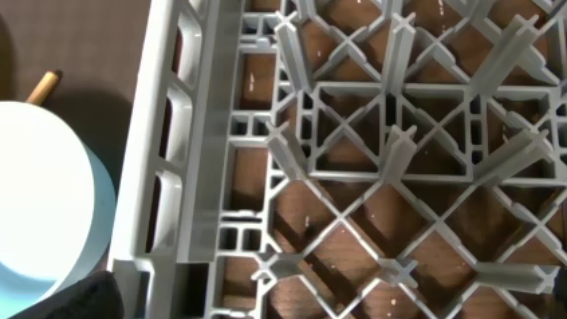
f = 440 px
more distant of the surface at [544, 75] / the surface at [248, 23]: surface at [248, 23]
nearer item, the surface at [315, 128] vs the surface at [85, 82]: surface at [315, 128]
camera depth of the surface at [300, 18] (centimetres): 27.8
Euclidean the surface at [370, 82]–the surface at [248, 23] (centimetres): 9.1
the surface at [370, 82] range from camera (centimetres): 27.1
camera range to the surface at [465, 8] (centimetres): 26.5
